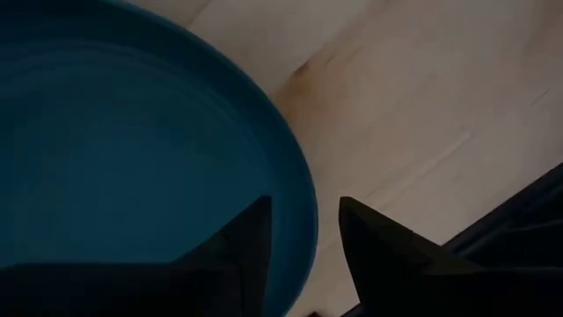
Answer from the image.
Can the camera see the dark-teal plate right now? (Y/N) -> Y
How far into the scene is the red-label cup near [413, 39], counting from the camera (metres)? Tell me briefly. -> I don't see any red-label cup in this image.
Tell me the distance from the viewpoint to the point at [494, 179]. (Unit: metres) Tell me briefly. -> Roughly 0.171 meters from the viewpoint.
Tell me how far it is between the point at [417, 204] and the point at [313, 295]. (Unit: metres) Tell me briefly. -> The distance is about 0.093 meters.
